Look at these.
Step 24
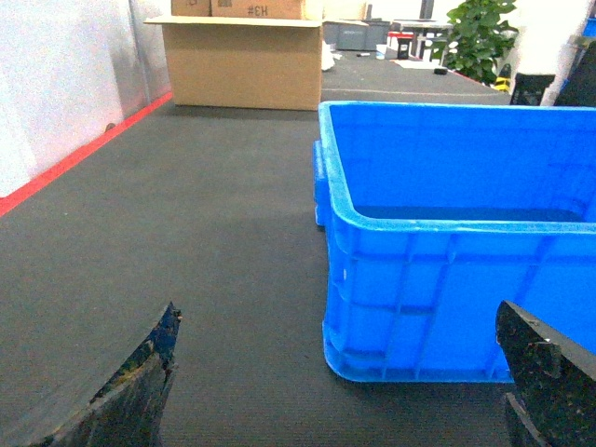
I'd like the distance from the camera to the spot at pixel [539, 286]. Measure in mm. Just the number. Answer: 267
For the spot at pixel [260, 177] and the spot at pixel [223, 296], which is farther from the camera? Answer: spot at pixel [260, 177]
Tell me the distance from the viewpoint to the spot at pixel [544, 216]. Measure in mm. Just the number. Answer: 561
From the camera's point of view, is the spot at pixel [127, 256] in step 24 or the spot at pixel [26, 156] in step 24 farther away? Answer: spot at pixel [26, 156] in step 24
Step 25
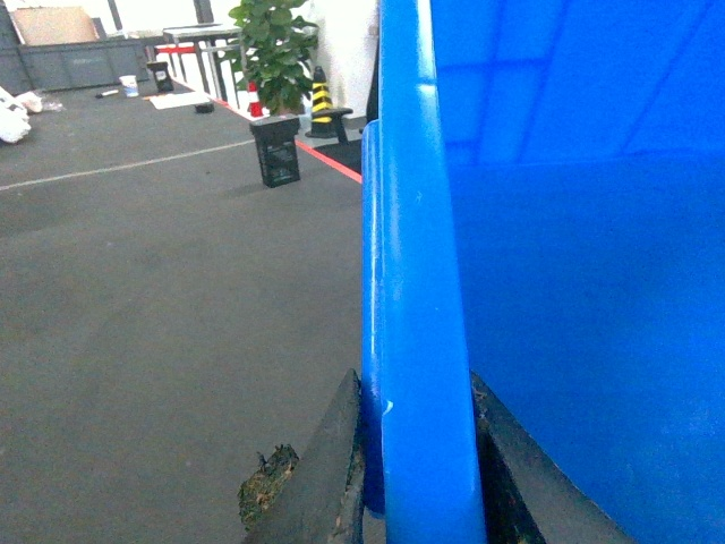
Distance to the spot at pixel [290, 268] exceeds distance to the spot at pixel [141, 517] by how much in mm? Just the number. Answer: 365
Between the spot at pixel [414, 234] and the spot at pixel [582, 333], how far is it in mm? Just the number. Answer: 195
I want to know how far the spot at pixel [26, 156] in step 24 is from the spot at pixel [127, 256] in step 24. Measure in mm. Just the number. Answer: 386
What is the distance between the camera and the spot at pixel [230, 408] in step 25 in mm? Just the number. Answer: 459
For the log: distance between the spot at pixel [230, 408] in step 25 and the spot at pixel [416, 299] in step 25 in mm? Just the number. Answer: 422
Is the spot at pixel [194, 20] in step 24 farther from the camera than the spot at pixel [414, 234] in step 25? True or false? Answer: true
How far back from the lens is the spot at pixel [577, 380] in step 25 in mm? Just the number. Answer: 239
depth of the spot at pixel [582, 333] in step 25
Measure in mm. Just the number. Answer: 251
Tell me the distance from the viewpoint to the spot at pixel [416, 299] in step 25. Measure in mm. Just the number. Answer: 84
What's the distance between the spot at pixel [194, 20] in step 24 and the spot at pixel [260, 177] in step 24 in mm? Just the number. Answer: 543
